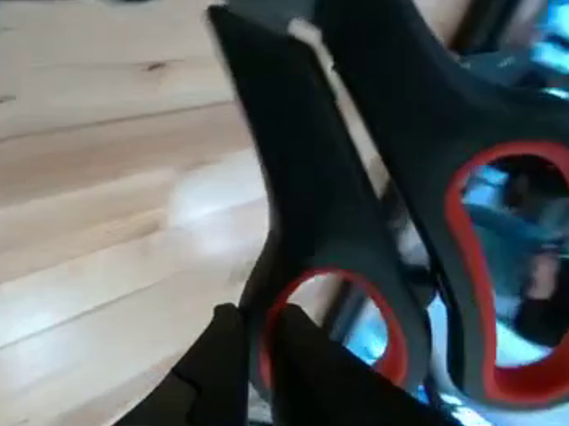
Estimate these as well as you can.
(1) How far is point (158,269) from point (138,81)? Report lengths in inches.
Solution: 5.3 inches
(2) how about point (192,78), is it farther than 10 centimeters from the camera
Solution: yes
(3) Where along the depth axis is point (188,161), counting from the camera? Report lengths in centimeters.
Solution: 29.6 centimeters
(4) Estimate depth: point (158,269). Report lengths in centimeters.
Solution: 33.0 centimeters
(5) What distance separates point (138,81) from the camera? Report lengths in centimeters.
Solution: 23.9 centimeters
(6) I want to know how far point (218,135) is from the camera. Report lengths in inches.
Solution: 11.9 inches
